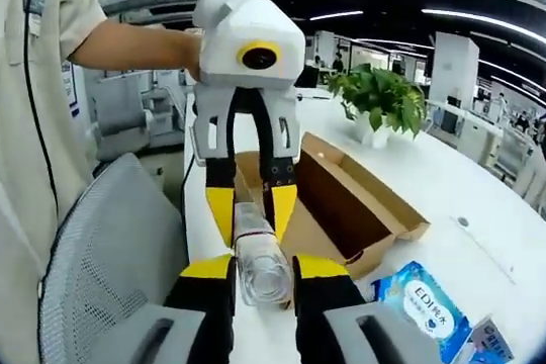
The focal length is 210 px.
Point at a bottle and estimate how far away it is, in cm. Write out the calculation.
Position in the image: (257, 240)
Opposite edges: (236, 256), (281, 250)
Span in the image = sqrt((281 - 236)^2 + (256 - 250)^2) = 45 px
Real span ≈ 2.5 cm
Depth = focal length * real span / span in the image = 210 * 2.5 / 45 = 11.7 cm
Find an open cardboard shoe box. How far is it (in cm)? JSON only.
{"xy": [354, 207], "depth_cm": 31.0}
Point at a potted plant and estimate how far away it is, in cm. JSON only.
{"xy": [380, 103], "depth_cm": 59.4}
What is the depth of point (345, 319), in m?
0.049
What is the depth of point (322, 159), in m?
0.496
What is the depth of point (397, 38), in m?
4.252
